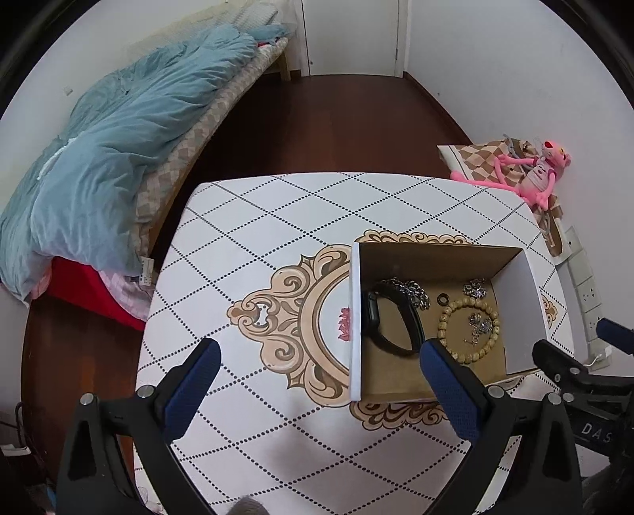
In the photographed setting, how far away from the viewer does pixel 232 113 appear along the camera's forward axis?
135.6 cm

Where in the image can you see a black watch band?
(390, 323)

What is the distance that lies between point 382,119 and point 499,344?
4.588 feet

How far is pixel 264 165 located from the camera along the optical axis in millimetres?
1020

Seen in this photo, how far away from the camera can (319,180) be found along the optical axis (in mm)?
323

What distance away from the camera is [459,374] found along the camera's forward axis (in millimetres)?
76

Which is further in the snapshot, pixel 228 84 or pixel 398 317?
pixel 228 84

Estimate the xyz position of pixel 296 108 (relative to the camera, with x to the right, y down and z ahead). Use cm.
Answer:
(-14.4, -103.0, 131.1)

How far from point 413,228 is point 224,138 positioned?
51.91 inches

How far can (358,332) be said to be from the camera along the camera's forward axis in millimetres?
154

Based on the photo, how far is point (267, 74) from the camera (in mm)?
1618

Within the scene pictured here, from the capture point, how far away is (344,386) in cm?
19.9

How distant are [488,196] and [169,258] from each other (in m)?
0.470

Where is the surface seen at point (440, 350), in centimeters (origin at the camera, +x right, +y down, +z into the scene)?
(5.4, 3.6, 9.5)

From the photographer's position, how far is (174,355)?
218mm

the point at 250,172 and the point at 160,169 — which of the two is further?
the point at 250,172

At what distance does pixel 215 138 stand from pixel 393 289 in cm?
142.9

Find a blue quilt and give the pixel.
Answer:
[103, 166]

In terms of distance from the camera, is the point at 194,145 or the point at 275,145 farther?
the point at 275,145

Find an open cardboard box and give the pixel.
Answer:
(515, 313)

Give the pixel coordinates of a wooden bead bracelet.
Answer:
(468, 333)
